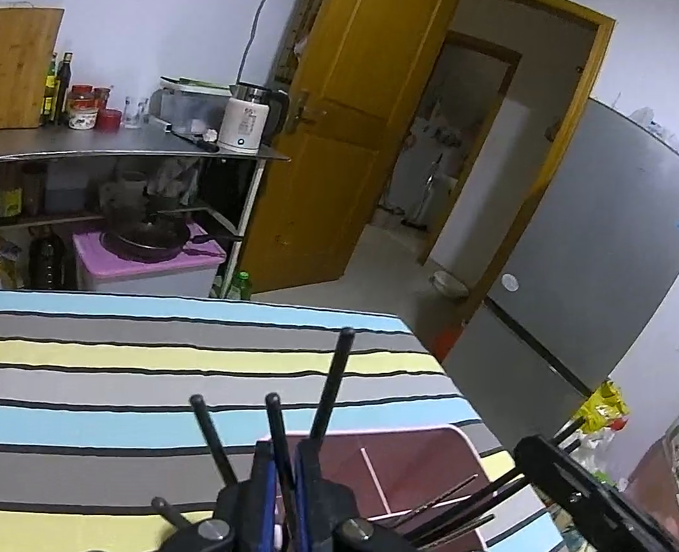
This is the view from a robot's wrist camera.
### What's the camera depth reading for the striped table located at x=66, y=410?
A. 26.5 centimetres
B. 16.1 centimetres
A.

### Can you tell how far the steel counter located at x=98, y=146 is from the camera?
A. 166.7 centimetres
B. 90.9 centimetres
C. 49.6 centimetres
B.

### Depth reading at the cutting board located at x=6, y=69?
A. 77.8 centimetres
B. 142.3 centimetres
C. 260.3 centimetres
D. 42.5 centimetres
A.

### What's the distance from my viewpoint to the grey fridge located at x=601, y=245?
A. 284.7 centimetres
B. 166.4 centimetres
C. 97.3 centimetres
C.

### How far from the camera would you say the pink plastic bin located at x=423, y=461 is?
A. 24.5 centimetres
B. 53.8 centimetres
A.

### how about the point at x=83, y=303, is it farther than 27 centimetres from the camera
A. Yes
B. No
A.

